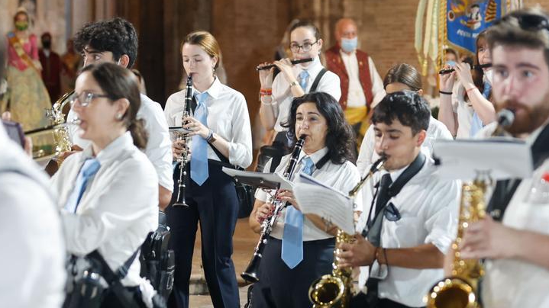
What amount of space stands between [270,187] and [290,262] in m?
0.42

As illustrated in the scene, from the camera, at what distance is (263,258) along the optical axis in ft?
17.8

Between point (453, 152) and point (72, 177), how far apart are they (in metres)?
1.95

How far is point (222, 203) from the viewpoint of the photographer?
7289 millimetres

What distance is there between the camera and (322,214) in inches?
183

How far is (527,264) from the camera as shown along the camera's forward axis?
3.09 m

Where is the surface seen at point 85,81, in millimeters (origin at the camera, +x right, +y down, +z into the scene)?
(-776, -297, 4449)

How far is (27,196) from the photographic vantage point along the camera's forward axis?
91.3 inches

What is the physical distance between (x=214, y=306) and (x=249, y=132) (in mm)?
1237

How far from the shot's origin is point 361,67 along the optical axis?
36.5ft

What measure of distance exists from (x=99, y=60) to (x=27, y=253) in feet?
13.3

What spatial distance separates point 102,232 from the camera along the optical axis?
4.00 metres

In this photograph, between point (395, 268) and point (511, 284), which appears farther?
point (395, 268)

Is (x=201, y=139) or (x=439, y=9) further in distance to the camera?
(x=439, y=9)

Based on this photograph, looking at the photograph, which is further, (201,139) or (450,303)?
(201,139)

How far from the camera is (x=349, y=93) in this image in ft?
36.0

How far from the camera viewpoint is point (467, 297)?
3106 mm

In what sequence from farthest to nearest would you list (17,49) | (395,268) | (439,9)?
1. (17,49)
2. (439,9)
3. (395,268)

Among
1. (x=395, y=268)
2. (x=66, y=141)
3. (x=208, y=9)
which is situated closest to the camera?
(x=395, y=268)

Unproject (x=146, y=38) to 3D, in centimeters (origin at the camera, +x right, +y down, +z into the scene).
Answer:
(-261, -236, 2196)

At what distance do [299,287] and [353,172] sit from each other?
0.71 meters

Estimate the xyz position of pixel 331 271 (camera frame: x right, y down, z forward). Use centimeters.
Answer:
(28, 58, 528)

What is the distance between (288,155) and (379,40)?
39.3ft
